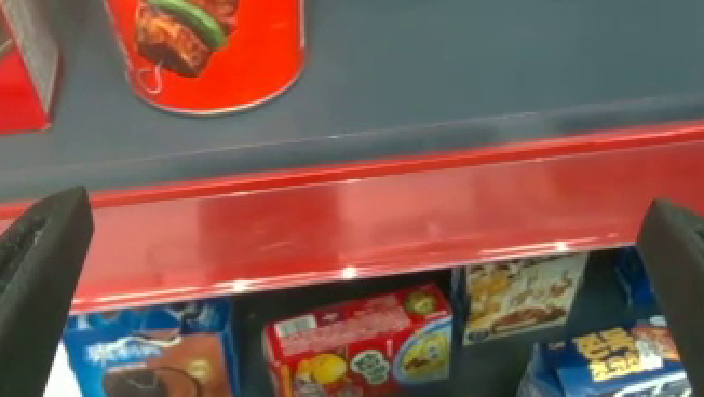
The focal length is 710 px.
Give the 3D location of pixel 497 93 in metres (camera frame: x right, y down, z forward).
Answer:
(0.047, -0.034, 0.239)

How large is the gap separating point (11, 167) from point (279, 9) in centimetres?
9.4

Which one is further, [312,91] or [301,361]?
[301,361]

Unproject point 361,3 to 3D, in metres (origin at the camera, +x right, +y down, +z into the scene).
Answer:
(0.003, -0.074, 0.277)

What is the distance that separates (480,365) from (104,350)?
0.298 metres

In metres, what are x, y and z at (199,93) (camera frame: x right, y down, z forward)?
(-0.048, -0.032, 0.221)

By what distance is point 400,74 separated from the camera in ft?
0.807

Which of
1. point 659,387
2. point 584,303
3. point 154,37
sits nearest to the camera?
point 154,37

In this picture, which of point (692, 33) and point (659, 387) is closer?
point (692, 33)

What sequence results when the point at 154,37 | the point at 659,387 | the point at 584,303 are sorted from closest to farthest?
the point at 154,37, the point at 659,387, the point at 584,303

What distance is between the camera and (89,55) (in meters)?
0.250

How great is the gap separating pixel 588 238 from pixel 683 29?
0.091 meters

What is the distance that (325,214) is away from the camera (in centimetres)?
21.7

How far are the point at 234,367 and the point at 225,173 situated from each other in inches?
12.94

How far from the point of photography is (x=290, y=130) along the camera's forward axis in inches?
8.78

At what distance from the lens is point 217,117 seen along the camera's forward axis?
228mm

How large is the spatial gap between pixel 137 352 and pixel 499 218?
35.0 centimetres

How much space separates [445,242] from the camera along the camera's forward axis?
0.229 meters

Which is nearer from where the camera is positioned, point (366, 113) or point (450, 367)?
point (366, 113)

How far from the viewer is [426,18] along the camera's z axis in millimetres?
271

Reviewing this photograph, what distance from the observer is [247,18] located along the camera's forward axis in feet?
0.681

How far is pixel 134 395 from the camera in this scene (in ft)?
1.718

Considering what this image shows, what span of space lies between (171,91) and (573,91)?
130mm
